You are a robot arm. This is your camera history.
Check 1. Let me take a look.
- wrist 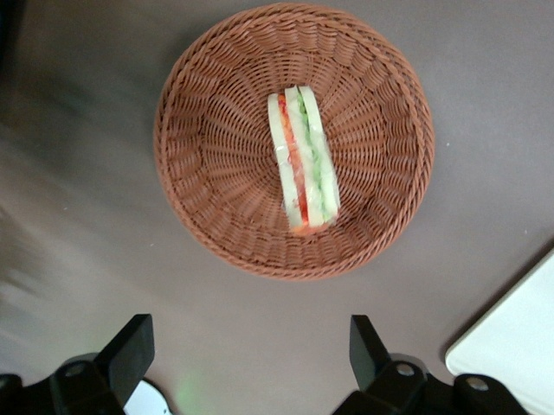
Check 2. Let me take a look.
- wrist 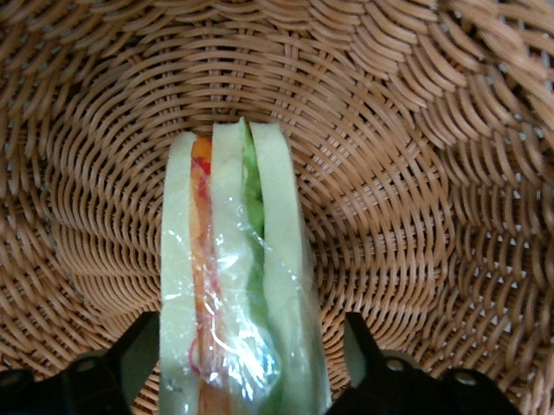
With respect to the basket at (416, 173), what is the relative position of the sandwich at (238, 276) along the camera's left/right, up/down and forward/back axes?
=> Left by 2.9 inches, down by 1.5 inches, back by 1.5 inches
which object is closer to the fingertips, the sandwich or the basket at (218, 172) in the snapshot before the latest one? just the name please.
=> The sandwich
